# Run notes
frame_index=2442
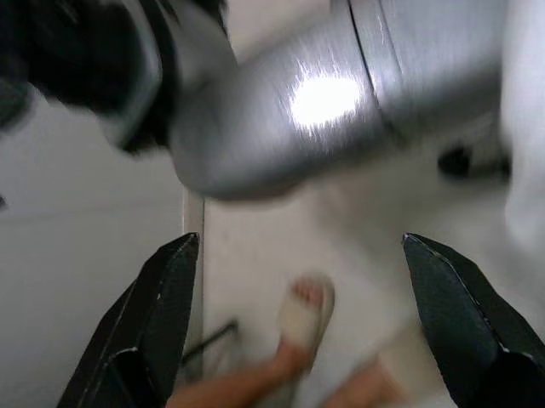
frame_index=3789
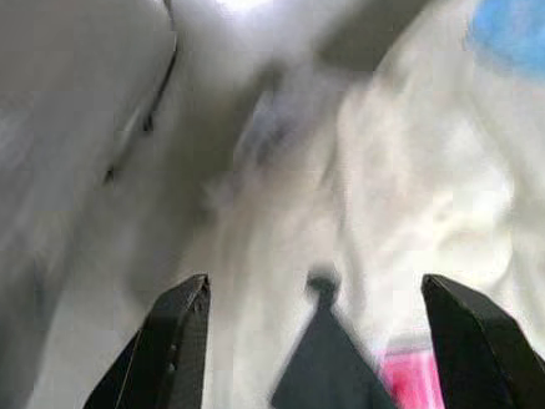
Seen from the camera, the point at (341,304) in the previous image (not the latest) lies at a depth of 28.9 in.
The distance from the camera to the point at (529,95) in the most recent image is 10.1 in.
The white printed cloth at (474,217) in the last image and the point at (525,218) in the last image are 0.9 in apart.
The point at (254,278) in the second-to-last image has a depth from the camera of 33.7 in.
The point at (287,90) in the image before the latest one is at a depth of 6.3 in.
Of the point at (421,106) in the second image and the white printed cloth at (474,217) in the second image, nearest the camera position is the white printed cloth at (474,217) in the second image.
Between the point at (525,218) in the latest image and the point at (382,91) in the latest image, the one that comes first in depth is the point at (525,218) in the latest image.
